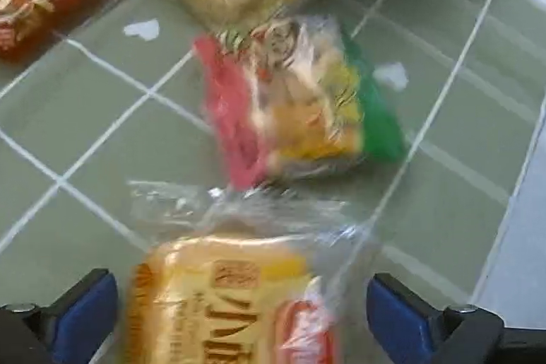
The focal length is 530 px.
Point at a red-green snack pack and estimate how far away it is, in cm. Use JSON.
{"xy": [294, 100], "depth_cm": 18.5}
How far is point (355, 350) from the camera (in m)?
0.16
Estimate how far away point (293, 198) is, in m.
0.19
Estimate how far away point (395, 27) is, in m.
0.24
